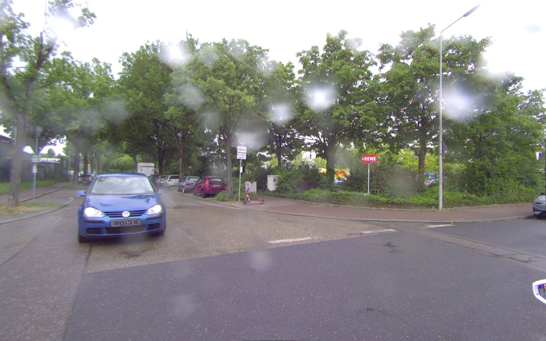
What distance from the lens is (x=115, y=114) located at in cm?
2749

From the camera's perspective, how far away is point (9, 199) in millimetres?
10485

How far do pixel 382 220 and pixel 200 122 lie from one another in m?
9.80

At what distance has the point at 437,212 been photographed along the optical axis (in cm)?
1199

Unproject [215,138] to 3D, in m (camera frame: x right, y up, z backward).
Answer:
(-7.59, 4.22, -35.69)

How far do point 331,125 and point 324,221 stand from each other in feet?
32.0

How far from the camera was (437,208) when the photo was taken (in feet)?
43.6

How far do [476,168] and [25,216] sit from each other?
2136 cm

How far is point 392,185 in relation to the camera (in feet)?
47.1

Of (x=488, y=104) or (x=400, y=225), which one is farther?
(x=488, y=104)

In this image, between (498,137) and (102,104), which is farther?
(102,104)

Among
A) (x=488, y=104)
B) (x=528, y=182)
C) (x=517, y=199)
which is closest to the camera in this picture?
(x=488, y=104)

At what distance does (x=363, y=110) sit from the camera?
48.3ft

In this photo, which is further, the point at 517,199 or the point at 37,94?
the point at 37,94

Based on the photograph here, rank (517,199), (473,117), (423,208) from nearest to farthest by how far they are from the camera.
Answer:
(423,208), (473,117), (517,199)

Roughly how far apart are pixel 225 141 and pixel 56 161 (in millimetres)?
33660

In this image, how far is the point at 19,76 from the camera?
1048 cm

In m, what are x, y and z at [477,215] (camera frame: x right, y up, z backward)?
(8.29, -1.69, -11.48)

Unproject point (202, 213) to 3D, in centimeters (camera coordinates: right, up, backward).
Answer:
(-257, -138, -992)

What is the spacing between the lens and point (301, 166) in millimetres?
19423

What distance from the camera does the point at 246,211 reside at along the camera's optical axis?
10.8m

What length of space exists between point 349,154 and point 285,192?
2004 centimetres

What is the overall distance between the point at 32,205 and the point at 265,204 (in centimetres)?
930
